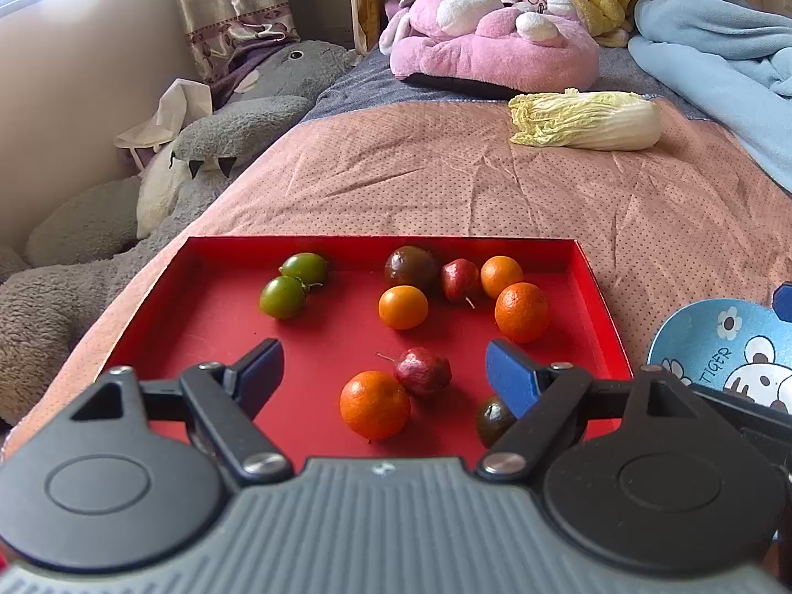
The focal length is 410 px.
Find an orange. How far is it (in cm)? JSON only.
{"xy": [374, 403], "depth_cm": 20.5}
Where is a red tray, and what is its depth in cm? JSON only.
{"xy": [200, 313], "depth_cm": 30.2}
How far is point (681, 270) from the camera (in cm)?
29.5
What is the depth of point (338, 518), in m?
0.046
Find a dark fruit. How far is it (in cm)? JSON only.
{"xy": [413, 266], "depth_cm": 29.4}
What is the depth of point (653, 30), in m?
0.790
